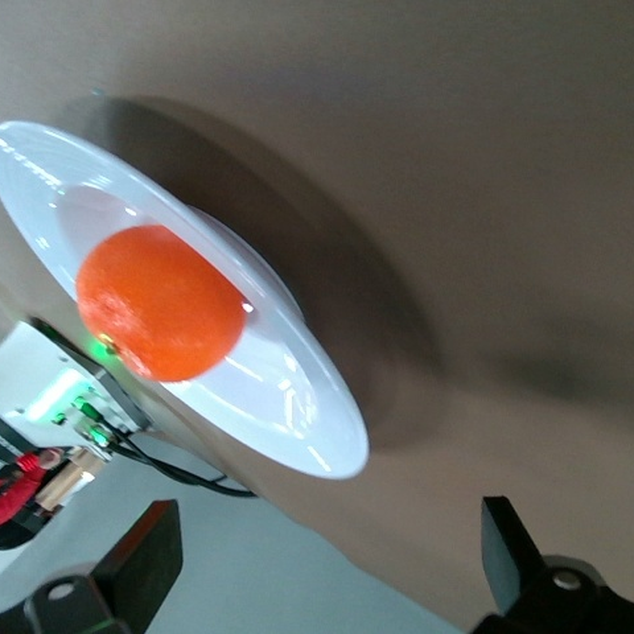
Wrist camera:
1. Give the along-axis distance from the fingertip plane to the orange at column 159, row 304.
approximately 4.8 cm
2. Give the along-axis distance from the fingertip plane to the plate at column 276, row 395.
approximately 11.1 cm
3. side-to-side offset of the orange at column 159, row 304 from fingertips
left 7.2 cm
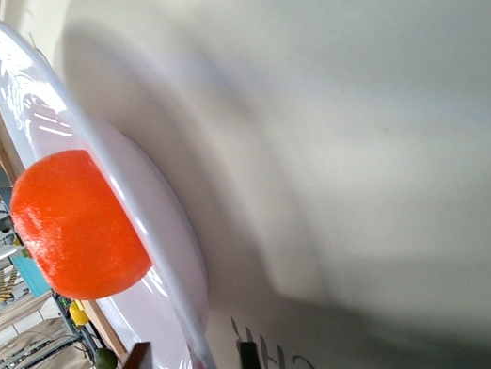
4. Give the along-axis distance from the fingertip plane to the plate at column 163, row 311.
approximately 7.1 cm
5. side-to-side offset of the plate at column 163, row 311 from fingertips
left 2.4 cm
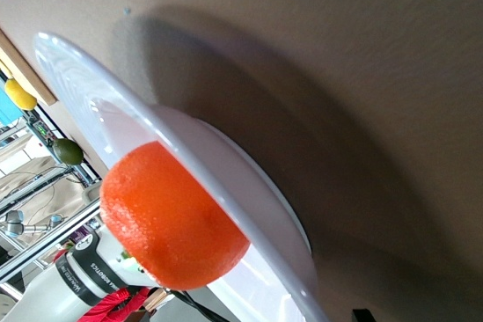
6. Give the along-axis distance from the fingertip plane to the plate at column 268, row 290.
approximately 4.7 cm
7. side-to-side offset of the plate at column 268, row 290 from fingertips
right 0.8 cm
